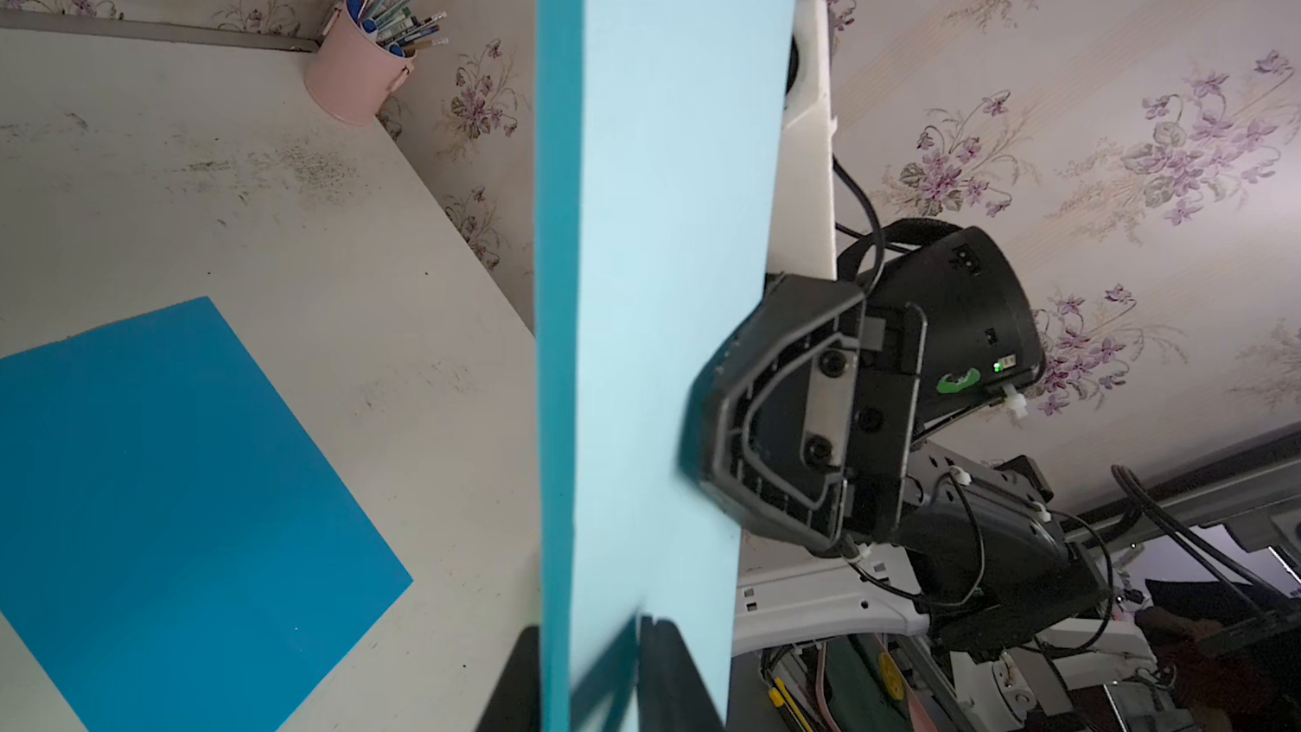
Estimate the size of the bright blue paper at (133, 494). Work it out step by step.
Physical size ≈ 29.8 cm
Edges: (29, 351), (293, 712)
Size in the image = √((293 − 29)² + (712 − 351)²) = 447 px
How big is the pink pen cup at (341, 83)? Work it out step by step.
Physical size ≈ 10.8 cm
Edges: (323, 108), (373, 42)
Size in the image = √((373 − 323)² + (108 − 42)²) = 83 px
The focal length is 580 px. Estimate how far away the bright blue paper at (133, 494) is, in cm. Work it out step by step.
Distance from the camera = focal length × physical size ÷ size in the image = 580 × 29.8 ÷ 447 = 38.7 cm
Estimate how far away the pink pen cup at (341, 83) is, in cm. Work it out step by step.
Distance from the camera = focal length × physical size ÷ size in the image = 580 × 10.8 ÷ 83 = 75.5 cm
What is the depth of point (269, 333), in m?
0.54
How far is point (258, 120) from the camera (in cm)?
66.1
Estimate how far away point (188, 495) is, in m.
0.43
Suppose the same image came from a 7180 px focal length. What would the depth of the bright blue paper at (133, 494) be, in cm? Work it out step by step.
Distance from the camera = focal length × physical size ÷ size in the image = 7180 × 29.8 ÷ 447 = 478.7 cm
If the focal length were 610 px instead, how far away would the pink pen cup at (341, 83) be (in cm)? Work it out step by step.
Distance from the camera = focal length × physical size ÷ size in the image = 610 × 10.8 ÷ 83 = 79.4 cm
